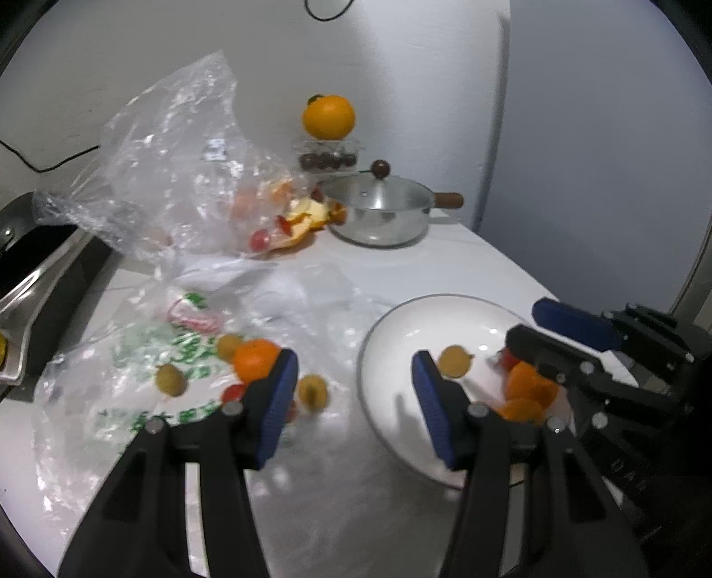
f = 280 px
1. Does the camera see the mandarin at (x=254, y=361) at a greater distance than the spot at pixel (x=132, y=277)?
nope
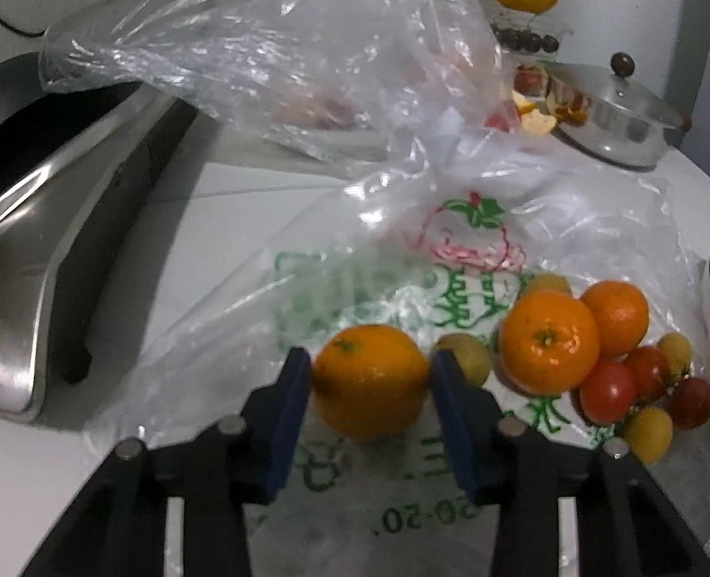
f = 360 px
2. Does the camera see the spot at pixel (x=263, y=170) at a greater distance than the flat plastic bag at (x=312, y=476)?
yep
